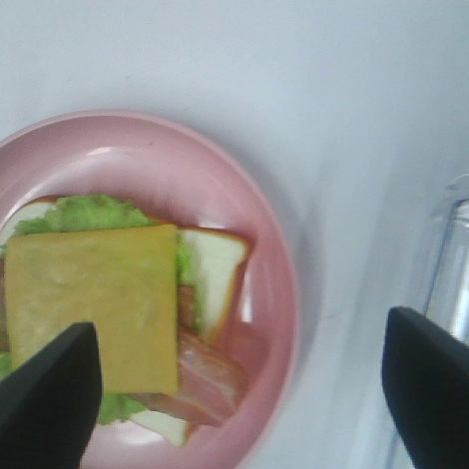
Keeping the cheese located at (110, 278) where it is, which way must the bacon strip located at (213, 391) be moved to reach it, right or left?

left

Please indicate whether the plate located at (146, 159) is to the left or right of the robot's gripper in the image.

left

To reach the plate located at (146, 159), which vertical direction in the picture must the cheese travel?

up

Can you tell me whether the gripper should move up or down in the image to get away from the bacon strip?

up

